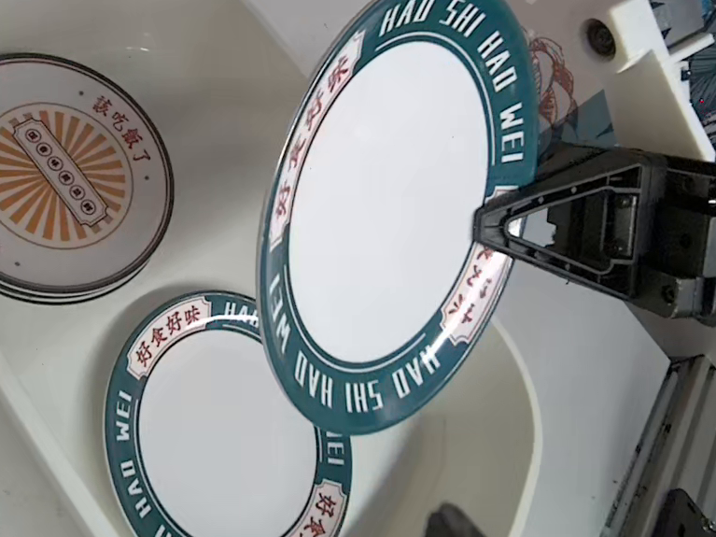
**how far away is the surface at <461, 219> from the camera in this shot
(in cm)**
about 31.6 centimetres

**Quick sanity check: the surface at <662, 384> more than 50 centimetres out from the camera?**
yes

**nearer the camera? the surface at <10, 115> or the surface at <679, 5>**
the surface at <679, 5>

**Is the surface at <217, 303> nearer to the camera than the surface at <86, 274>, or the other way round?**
the surface at <86, 274>

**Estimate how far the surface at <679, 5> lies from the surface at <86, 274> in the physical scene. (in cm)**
about 35.3 centimetres

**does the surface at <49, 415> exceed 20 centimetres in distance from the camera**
yes

